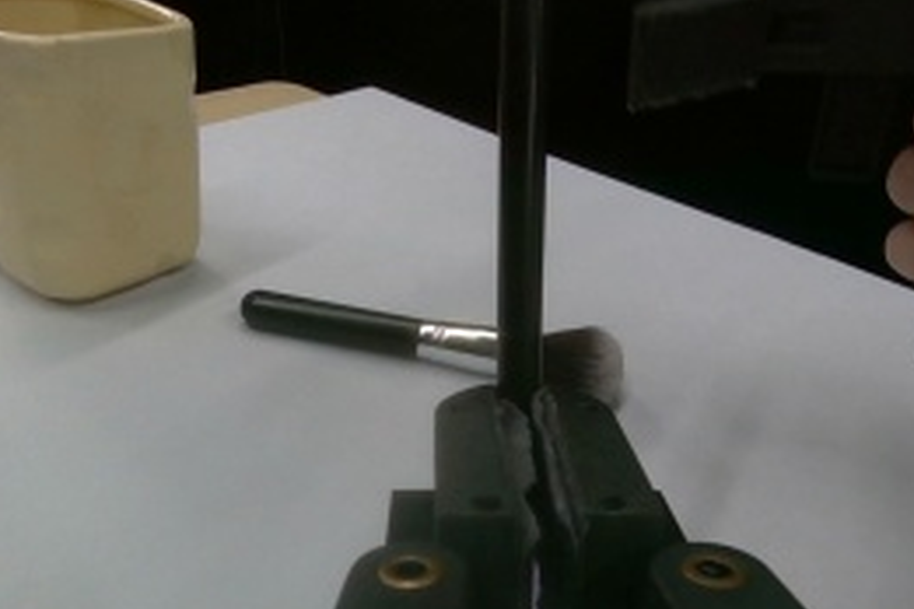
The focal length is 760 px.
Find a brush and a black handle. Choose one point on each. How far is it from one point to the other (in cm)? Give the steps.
Brush: at (583, 351), depth ≈ 31.4 cm
Black handle: at (369, 330), depth ≈ 32.3 cm
Offset in the image plane ≈ 8.9 cm
Depth offset = 32.3 − 31.4 = 0.9 cm
Straight-line distance = √(offset in the image plane² + depth offset²) = √(8.9² + 0.9²) = 8.9 cm
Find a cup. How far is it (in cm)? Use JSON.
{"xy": [54, 61], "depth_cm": 26.0}
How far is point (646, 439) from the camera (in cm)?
31.3
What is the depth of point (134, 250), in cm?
32.5
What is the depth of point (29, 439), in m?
0.26
